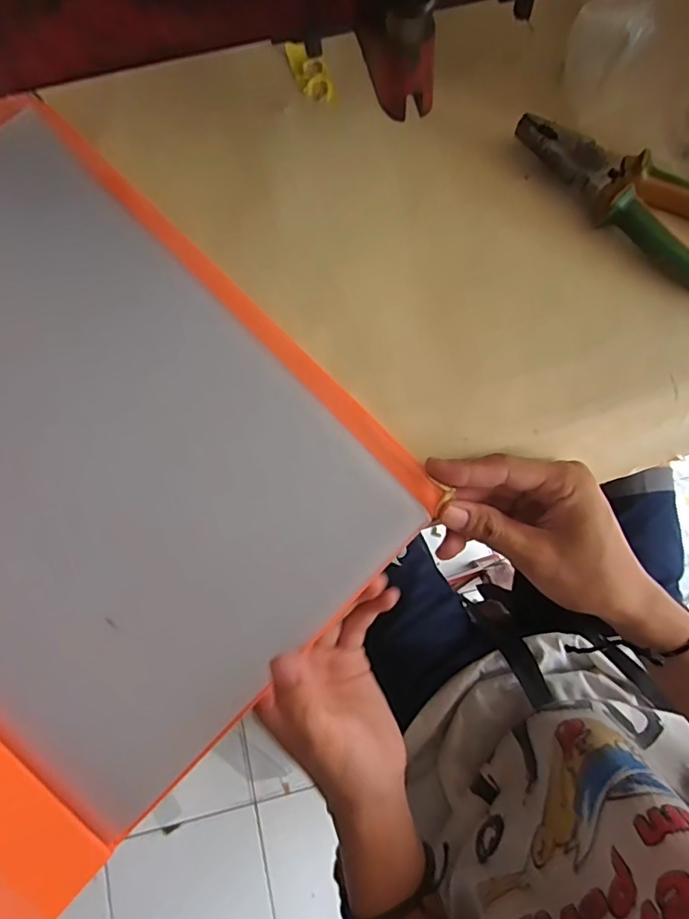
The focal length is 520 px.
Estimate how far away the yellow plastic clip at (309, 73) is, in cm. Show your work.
Endpoints: (298, 42), (323, 102)
True size ≈ 4.1 cm
Size in the image = √((323 − 298)² + (102 − 42)²) = 65 px
Distance = focal length × true size ÷ size in the image = 520 × 4.1 ÷ 65 = 32.8 cm
